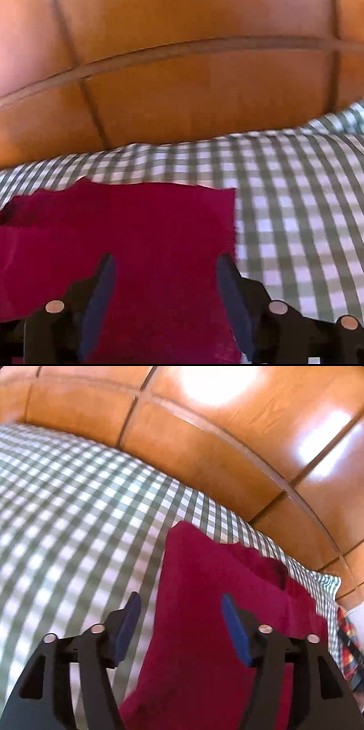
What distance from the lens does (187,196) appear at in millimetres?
264

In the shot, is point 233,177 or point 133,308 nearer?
point 133,308

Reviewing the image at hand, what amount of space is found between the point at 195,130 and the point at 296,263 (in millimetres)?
254

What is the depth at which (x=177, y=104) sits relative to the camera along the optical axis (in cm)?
36.0

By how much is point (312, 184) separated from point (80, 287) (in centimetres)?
26.9

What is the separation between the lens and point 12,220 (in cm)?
28.5

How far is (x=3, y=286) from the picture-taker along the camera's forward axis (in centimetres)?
20.7

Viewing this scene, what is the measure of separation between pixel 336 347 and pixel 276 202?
213 mm

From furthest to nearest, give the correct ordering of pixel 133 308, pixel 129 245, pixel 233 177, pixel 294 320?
pixel 233 177 > pixel 129 245 > pixel 133 308 > pixel 294 320

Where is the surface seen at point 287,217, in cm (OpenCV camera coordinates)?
(11.1, 3.5, 24.2)

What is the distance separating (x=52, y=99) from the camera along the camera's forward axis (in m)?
0.360

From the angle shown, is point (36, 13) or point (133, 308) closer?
point (133, 308)

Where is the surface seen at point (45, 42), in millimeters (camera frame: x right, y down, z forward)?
(-198, -216, 291)

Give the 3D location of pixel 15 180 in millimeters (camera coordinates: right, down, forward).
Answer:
(-301, -6, 381)

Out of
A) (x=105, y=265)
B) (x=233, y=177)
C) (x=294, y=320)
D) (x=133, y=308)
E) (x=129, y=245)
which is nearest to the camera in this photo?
(x=294, y=320)

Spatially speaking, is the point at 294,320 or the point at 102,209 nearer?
the point at 294,320

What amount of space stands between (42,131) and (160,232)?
0.321 meters

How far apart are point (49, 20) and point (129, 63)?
0.143 m

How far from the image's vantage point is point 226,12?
0.864 feet

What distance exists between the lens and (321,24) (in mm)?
253

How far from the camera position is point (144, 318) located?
174 millimetres

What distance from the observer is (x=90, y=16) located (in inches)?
10.62

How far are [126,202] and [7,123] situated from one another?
33.5cm
